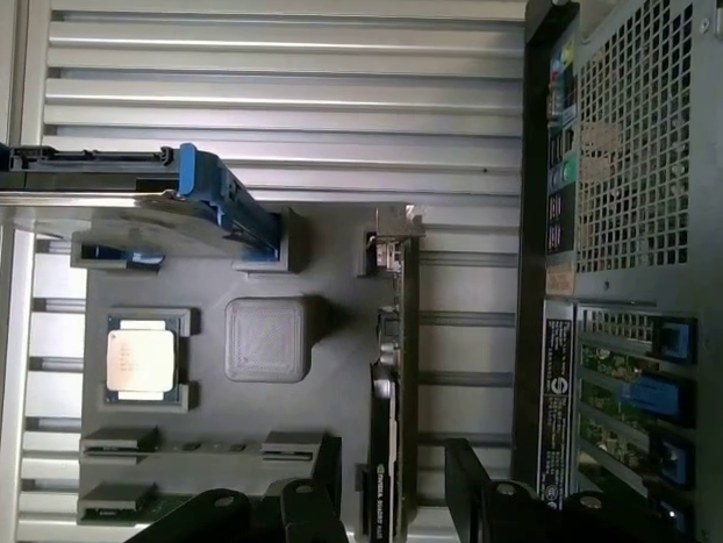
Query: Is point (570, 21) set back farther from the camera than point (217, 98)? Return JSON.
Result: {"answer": false}
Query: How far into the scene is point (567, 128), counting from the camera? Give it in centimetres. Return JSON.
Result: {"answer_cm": 26.2}
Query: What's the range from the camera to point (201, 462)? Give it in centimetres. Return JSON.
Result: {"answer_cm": 26.7}
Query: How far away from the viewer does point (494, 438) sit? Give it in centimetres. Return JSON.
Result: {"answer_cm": 29.9}
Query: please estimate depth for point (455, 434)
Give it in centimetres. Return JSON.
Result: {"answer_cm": 29.9}
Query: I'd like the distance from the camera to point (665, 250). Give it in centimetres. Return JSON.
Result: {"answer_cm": 16.9}
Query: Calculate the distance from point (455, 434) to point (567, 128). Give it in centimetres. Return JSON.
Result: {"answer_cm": 20.1}
